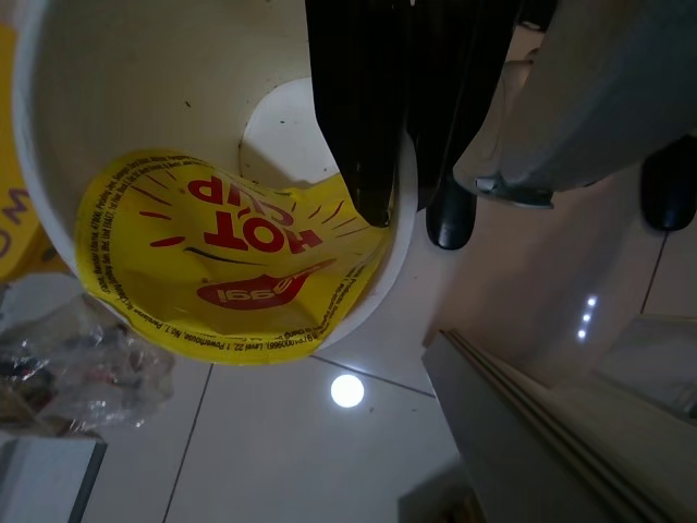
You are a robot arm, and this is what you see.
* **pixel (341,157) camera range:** 8.0 centimetres
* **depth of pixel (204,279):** 10.7 centimetres
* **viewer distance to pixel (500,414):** 27.6 centimetres
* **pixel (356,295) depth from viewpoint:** 8.9 centimetres
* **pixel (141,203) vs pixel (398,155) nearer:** pixel (398,155)
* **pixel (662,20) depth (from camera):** 8.8 centimetres
